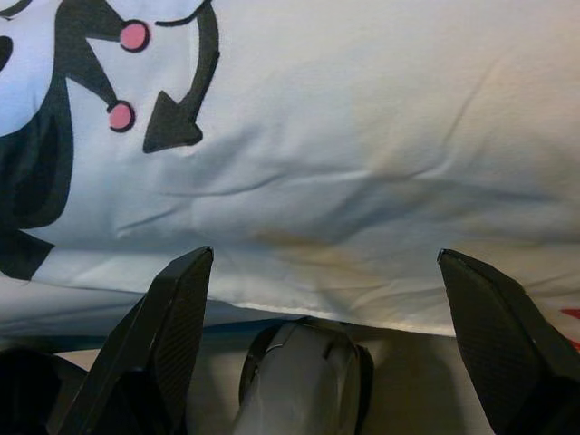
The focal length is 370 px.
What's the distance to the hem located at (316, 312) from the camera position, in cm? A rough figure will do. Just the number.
20
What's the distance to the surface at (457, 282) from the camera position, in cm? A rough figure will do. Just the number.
10
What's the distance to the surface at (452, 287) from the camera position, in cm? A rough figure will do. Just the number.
11
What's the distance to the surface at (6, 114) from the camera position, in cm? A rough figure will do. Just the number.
15
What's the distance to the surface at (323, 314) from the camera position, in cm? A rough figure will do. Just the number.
19
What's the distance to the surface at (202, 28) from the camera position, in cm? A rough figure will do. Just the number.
13
